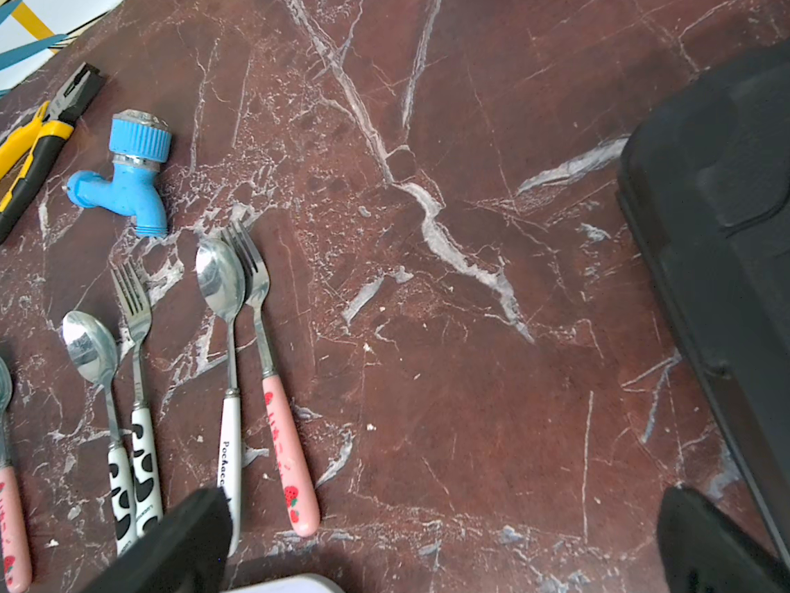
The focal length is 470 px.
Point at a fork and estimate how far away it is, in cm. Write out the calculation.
Pixel: (300, 496)
Edge pixels: (241, 226), (308, 536)
Span in the image = √((308 − 241)² + (536 − 226)²) = 317 px
Real span ≈ 17.8 cm
Distance from the camera = focal length × real span ÷ span in the image = 470 × 17.8 ÷ 317 = 26.4 cm
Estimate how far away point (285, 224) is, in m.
0.31
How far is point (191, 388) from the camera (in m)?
0.31
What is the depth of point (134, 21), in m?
0.42
